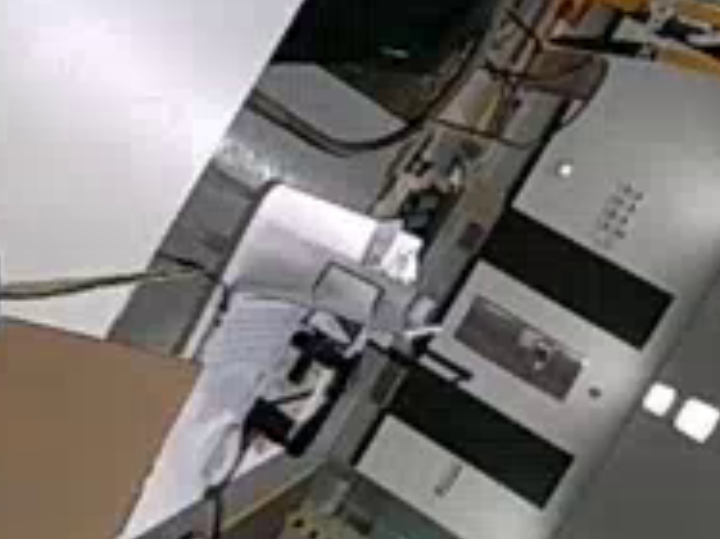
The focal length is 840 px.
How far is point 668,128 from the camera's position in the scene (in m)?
9.400

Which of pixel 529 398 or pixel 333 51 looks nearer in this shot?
pixel 333 51

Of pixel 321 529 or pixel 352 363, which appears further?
pixel 321 529

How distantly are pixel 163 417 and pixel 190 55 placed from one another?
0.861 ft

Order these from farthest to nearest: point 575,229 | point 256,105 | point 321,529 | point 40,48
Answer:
point 575,229
point 321,529
point 256,105
point 40,48

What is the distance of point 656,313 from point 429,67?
883.6 centimetres

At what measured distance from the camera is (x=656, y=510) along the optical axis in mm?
6688

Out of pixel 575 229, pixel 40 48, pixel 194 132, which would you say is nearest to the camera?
pixel 40 48

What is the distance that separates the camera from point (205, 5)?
18.51 inches

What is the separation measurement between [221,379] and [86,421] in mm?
956

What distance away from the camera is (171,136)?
510 mm

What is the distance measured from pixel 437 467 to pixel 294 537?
2516 mm

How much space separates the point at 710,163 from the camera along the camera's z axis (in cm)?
927.2

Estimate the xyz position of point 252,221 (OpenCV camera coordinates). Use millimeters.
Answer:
(-136, -60, 1045)

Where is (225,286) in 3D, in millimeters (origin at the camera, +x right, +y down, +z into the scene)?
(-171, 22, 1049)

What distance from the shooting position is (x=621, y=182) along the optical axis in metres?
9.529

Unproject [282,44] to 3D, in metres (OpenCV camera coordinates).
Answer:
(-0.116, -0.336, 1.250)

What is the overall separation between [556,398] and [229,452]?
8.626 meters

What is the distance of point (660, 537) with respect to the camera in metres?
6.165

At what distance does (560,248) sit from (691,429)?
3.105m

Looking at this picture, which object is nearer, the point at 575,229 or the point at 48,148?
the point at 48,148

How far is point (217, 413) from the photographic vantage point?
4.278 feet

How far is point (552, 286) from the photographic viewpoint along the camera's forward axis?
9.700 metres
